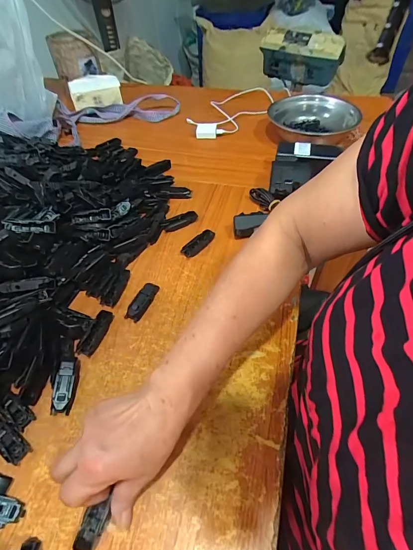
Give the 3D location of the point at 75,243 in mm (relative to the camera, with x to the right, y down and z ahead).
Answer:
(-201, -48, 481)

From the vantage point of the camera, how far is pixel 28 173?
547 mm

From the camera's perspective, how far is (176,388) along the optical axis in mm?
295

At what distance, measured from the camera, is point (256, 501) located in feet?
1.016

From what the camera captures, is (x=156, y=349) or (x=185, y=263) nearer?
(x=156, y=349)

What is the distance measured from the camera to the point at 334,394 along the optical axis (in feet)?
0.747

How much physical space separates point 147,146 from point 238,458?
0.674 metres

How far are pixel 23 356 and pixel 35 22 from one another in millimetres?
916

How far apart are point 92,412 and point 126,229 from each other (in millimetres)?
303

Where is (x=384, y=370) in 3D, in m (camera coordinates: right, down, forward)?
(0.111, 0.059, 0.195)

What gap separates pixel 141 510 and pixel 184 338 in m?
0.173

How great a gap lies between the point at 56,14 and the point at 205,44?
0.664 meters

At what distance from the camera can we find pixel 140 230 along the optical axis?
52.0cm

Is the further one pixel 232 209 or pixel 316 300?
pixel 316 300

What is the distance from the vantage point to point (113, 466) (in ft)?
0.869

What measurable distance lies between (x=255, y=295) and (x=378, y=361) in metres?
0.137

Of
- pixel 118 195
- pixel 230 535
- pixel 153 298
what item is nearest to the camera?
pixel 230 535

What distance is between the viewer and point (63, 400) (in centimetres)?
36.8

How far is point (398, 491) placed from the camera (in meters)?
0.175

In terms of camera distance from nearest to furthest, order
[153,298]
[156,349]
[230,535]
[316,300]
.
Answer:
1. [230,535]
2. [156,349]
3. [153,298]
4. [316,300]

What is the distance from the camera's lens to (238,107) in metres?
0.950

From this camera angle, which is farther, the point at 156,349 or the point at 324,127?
the point at 324,127

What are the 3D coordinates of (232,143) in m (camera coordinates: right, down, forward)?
(0.061, -0.312, 0.745)
